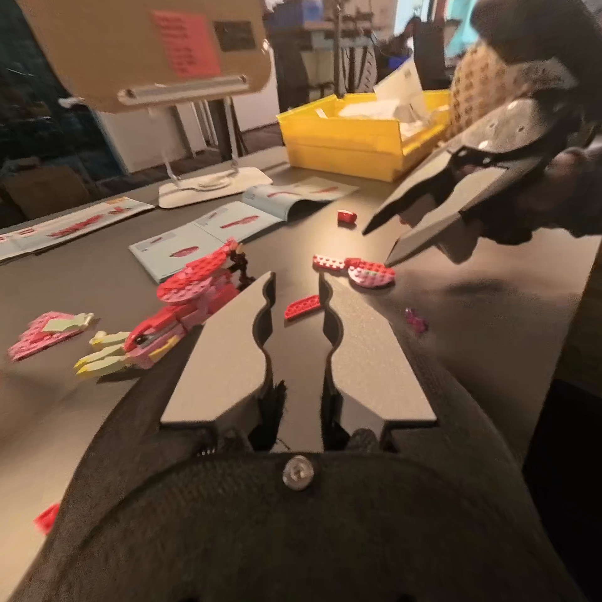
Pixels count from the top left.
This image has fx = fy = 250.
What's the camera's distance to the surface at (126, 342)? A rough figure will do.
20 centimeters
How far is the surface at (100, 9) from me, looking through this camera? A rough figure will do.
35 centimeters
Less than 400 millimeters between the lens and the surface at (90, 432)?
Yes
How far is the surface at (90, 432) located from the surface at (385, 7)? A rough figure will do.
674 centimeters
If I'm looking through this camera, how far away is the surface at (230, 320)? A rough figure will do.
10 centimeters
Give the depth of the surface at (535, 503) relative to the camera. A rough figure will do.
19 centimeters
